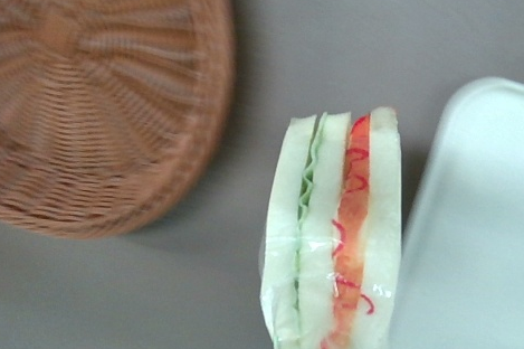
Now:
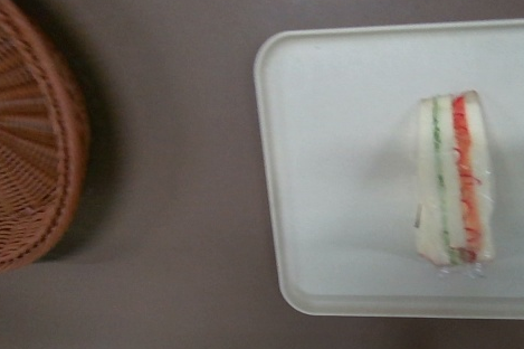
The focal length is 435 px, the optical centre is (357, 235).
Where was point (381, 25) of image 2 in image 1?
out of view
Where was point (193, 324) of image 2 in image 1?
[249, 347]
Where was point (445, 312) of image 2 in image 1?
out of view
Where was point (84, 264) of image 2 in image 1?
[146, 247]
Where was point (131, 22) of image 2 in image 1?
[325, 5]
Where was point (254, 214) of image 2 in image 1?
hidden
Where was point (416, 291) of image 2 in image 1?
out of view
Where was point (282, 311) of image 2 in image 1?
out of view
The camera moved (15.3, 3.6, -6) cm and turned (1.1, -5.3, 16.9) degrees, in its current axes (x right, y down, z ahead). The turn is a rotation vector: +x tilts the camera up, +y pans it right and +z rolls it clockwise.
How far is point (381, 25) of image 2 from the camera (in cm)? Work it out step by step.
Same point in image 1: out of view, so can't triangulate
Estimated depth ≈ 34.8 cm
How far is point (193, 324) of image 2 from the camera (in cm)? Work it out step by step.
Same point in image 1: (249, 347)
Lens distortion: small
Without the rotation = (249, 347) rotated by (-1.1, 5.3, -16.9) degrees = (328, 375)
Parallax in x = 328 − 193 = 135 px
Pixels from centre = 328 − 357 = -29 px
Depth = (focal length × move right − pixels from centre × move ahead) / parallax = (435 × 15.3 − (-29) × (-6)) / 135 = (6655.5 − 174) / 135 = 6481.5 / 135 = 48.0 cm
